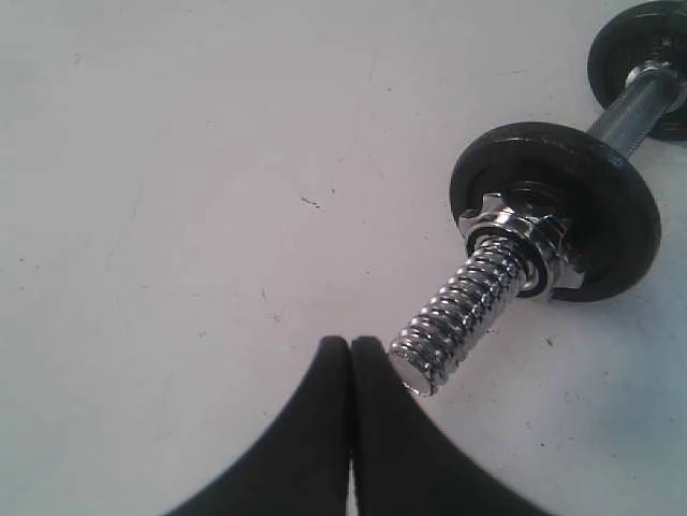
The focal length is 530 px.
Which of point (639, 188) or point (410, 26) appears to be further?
point (410, 26)

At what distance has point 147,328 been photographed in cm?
24.9

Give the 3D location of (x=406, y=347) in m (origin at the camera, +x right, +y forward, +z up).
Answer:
(0.021, 0.171, -0.037)

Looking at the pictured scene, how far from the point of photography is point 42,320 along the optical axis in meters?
0.252

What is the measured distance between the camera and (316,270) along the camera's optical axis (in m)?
0.271

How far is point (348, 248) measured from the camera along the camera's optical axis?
280 millimetres

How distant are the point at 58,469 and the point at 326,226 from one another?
0.163 meters

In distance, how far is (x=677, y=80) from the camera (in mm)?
292

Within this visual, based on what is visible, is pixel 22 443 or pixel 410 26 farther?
pixel 410 26

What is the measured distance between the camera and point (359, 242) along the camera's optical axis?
0.930 feet

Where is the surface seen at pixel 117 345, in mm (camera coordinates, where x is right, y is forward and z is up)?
(-102, 243, -51)

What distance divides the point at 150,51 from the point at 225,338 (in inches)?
11.03

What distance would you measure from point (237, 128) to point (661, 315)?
266 mm

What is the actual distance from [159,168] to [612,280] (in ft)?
0.837

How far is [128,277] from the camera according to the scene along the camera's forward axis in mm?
269

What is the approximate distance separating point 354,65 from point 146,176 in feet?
0.593

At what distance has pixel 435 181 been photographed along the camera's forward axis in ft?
1.039

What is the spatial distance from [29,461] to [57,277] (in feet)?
0.306

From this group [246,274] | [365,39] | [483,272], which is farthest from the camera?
[365,39]

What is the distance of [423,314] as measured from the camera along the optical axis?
184 mm

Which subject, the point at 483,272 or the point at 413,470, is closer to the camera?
the point at 413,470

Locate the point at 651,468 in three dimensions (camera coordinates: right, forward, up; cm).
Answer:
(11.9, 20.5, -9.0)

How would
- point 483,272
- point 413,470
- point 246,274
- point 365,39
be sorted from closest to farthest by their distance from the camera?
point 413,470
point 483,272
point 246,274
point 365,39
